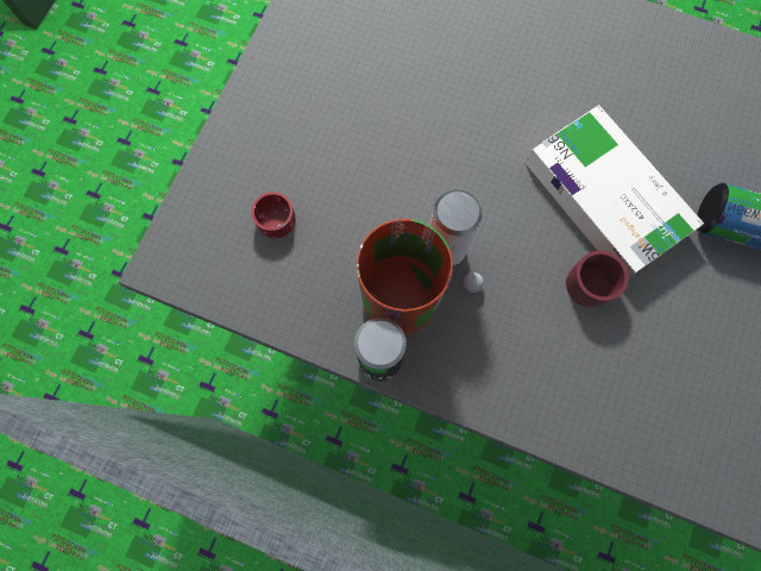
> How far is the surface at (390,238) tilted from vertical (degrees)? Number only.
1
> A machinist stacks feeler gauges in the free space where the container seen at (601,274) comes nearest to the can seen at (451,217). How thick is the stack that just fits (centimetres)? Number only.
13.1
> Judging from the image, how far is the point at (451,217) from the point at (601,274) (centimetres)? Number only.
24.6
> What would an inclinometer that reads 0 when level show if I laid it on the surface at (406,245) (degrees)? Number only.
89
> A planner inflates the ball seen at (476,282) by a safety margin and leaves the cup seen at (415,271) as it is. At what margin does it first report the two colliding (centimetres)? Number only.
3.4
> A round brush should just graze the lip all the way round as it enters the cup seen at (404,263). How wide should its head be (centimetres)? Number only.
9.4
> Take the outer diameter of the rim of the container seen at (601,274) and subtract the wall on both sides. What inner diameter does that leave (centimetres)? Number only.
5.3
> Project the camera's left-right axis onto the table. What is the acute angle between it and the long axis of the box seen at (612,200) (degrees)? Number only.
55
